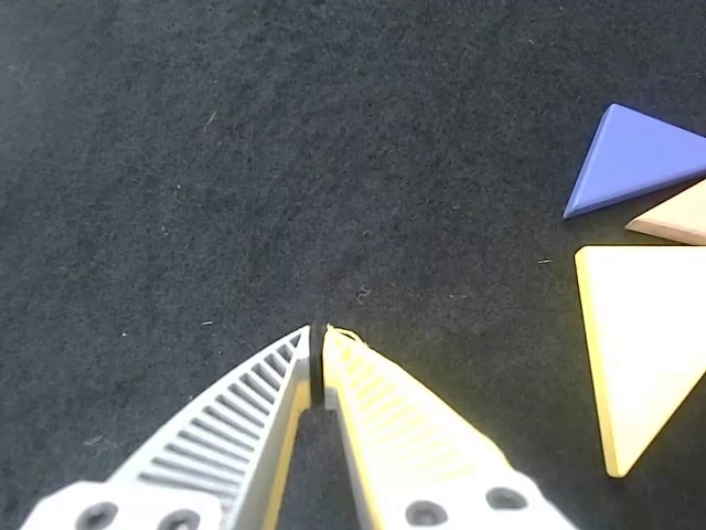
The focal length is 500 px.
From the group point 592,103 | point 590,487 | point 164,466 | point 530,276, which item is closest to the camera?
point 164,466

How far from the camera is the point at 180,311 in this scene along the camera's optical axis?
15.9 cm

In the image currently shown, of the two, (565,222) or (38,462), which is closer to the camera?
(38,462)

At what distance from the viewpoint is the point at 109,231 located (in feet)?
0.553

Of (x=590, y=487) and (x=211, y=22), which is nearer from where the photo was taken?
(x=590, y=487)

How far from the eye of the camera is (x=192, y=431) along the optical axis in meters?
0.092

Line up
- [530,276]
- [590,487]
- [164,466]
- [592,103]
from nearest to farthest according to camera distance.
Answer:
1. [164,466]
2. [590,487]
3. [530,276]
4. [592,103]

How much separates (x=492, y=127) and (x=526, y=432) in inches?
4.07

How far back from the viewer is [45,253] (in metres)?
0.166

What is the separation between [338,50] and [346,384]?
136 millimetres

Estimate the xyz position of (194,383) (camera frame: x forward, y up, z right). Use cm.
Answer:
(15.2, -3.8, -4.4)

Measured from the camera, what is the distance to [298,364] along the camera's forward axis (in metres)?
0.115

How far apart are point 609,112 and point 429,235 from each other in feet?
0.246

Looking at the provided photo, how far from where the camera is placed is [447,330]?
0.156m

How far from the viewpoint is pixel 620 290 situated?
0.147m

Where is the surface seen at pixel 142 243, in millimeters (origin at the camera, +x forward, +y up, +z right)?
(167, 5, -66)

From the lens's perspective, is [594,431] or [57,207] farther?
[57,207]

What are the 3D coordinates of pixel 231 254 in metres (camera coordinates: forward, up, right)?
(0.165, 0.001, -0.036)

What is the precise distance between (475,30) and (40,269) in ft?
0.587

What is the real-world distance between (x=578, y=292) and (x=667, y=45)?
110mm

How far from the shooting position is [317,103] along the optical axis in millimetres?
185

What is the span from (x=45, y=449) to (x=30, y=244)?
0.217ft

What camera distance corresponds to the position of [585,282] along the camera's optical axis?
0.154m
